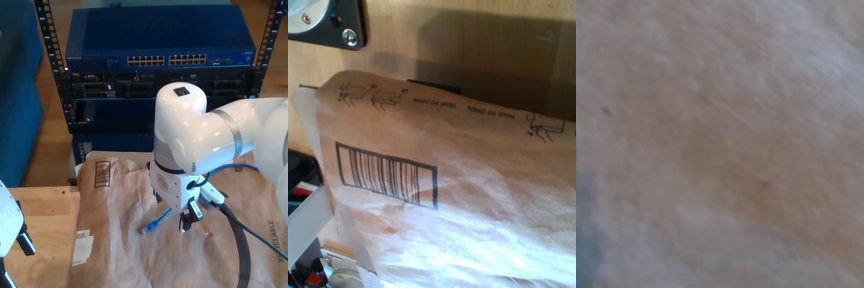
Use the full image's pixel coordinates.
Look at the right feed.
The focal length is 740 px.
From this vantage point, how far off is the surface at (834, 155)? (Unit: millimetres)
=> ~150 mm
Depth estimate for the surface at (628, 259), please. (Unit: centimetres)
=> ~15.2 cm
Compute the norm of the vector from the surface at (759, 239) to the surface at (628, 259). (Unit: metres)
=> ~0.028 m
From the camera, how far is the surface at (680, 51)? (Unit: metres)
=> ~0.141 m
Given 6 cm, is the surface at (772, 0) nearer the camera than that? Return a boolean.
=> false
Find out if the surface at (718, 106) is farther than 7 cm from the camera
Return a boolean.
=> true
